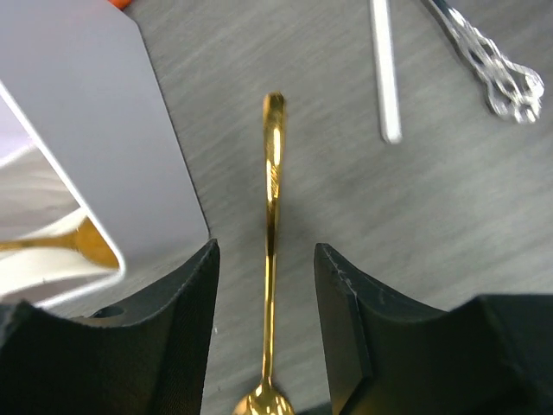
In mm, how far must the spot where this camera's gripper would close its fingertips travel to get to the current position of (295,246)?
30

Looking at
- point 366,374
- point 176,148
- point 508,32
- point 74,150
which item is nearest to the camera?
point 366,374

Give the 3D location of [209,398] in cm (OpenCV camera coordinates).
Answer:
(-3.9, 10.9, 19.4)

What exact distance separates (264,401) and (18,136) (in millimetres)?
204

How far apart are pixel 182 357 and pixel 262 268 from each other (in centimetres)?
10.0

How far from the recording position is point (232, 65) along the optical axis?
181 mm

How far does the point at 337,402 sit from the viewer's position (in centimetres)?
9.8

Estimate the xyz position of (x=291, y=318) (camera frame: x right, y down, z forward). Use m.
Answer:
(0.008, 0.058, 0.179)

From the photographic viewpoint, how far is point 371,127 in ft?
0.537

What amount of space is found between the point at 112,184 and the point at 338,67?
0.117 metres

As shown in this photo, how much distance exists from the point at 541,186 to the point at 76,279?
21.7 cm

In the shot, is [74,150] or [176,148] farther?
[176,148]

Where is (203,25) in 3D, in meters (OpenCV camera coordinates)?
(-0.041, -0.101, 0.185)

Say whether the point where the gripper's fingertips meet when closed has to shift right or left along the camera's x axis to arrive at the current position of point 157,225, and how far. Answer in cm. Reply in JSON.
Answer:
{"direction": "left", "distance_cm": 4.8}

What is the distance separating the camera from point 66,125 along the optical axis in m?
0.115

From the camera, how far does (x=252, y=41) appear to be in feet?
0.584

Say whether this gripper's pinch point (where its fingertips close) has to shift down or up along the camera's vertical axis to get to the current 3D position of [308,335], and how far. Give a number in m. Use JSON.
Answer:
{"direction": "down", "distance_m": 0.048}

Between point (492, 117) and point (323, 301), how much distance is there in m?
0.113

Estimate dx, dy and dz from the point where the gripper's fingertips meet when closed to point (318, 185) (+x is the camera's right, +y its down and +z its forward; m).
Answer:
(0.024, -0.030, 0.023)

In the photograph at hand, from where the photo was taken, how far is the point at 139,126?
159mm

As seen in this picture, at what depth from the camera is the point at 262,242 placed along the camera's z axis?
0.181 metres

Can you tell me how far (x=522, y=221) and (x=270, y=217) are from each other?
11.6 cm

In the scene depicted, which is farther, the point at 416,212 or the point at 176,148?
the point at 176,148

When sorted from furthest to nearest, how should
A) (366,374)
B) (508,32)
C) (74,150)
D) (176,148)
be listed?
(176,148) > (508,32) > (74,150) > (366,374)

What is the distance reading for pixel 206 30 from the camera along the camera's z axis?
7.27 inches

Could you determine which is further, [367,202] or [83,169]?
[367,202]

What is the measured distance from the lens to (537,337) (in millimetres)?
33
